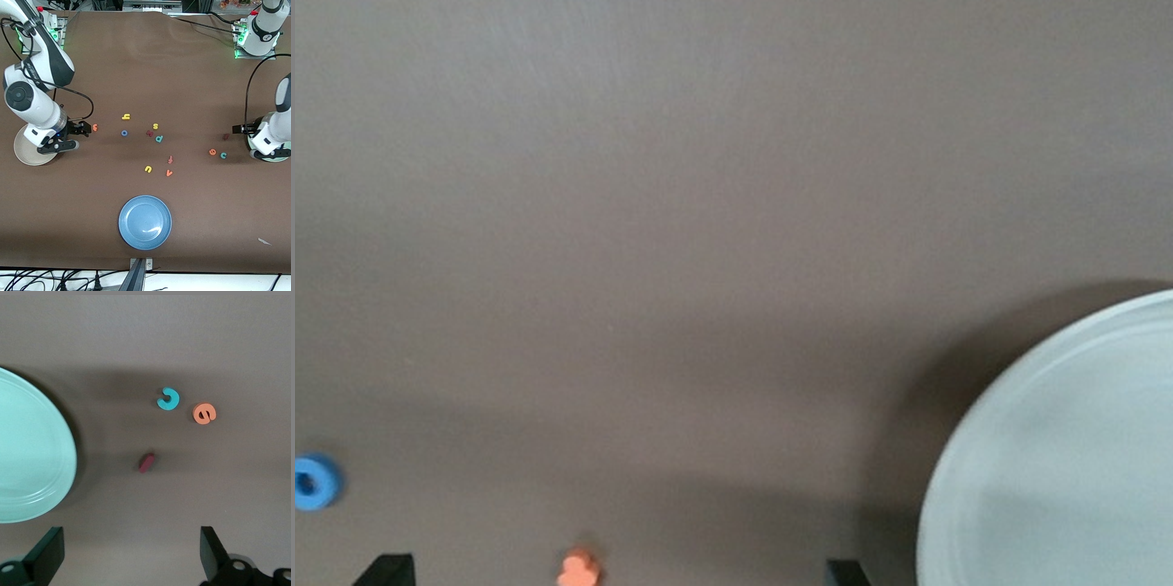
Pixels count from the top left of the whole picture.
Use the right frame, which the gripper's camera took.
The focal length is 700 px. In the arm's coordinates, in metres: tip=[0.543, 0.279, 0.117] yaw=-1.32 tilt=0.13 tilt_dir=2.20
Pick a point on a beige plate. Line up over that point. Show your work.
Beige plate: at (1117, 502)
Where the gripper would land: (679, 415)
Offset right in the picture ≈ 0.173 m
Offset up in the picture ≈ -0.031 m
Picture right, in the arm's axes = (cos(yaw), sin(yaw)) = (cos(-1.32), sin(-1.32)) = (0.248, -0.969)
Picture up, in the arm's axes = (-sin(yaw), cos(yaw)) = (0.969, 0.248)
Move = offset right × picture right + offset up × picture up = 0.173 × (0.248, -0.969) + (-0.031) × (0.969, 0.248) = (0.013, -0.175) m
Goal = tip + move = (0.543, 0.279) + (0.013, -0.175) = (0.556, 0.104) m
Distance to move = √(0.013² + (-0.175)²) = 0.175 m
Already lined up (within 0.02 m)? 0.175 ≥ 0.02, so no
